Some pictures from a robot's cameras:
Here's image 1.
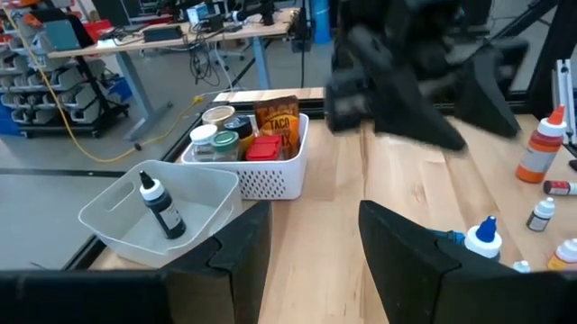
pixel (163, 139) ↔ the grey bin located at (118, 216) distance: 229cm.
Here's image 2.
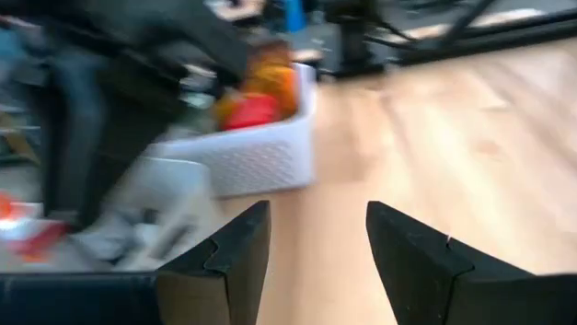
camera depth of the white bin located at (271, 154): 29cm.
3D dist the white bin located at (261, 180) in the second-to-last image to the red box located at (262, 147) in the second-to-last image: 5cm.
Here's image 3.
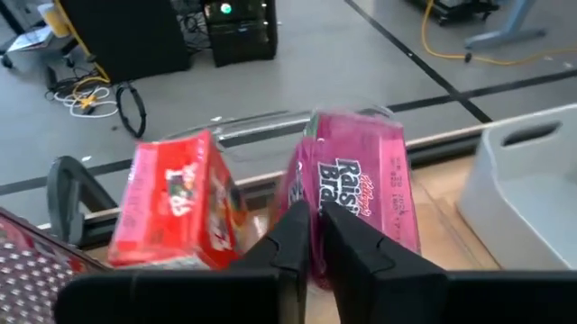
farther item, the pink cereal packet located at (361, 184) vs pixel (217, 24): Pixel (217, 24).
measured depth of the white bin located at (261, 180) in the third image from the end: 45cm.
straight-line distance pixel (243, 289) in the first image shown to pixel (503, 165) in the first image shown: 54cm.
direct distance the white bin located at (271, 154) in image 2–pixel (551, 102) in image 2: 34cm.
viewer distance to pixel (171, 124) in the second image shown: 17cm.
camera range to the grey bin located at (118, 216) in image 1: 44cm.
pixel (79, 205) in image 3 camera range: 27cm.
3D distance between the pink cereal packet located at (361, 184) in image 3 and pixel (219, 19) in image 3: 217cm.
